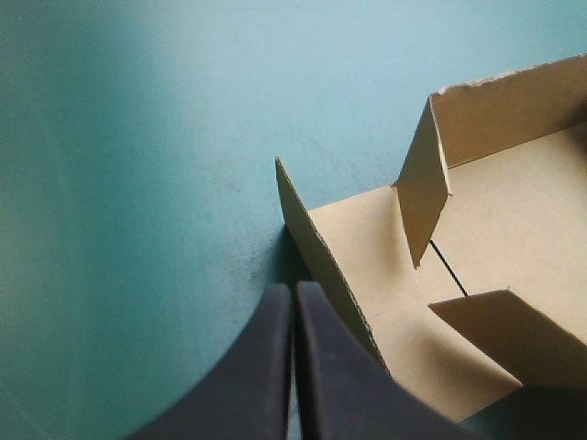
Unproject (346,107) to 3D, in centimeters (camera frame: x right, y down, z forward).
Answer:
(5.6, -8.9, 45.1)

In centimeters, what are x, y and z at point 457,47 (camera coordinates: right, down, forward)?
(19.3, -17.3, 52.7)

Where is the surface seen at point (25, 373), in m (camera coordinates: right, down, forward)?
(-0.164, 0.110, 0.284)

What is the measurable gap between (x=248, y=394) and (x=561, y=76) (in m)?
0.377

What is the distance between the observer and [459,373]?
317 mm

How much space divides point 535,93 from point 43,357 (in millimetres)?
401

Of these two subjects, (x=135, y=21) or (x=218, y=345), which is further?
(x=135, y=21)

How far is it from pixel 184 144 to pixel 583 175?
0.370m

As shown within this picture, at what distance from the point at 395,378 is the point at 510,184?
0.212 metres

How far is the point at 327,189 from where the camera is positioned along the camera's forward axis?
393 millimetres

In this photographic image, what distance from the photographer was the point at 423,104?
0.472 metres

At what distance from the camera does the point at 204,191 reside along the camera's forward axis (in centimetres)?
37.4

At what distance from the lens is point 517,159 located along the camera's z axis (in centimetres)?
43.1

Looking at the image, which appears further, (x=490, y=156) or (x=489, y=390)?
(x=490, y=156)

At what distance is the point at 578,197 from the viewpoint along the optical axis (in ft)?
1.366

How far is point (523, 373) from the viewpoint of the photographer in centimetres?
29.7

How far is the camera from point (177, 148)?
15.50 inches

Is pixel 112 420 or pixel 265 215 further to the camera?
pixel 265 215

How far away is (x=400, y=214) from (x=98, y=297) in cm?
24.2

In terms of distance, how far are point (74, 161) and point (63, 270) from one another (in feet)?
0.315

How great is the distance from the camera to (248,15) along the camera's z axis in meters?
0.504
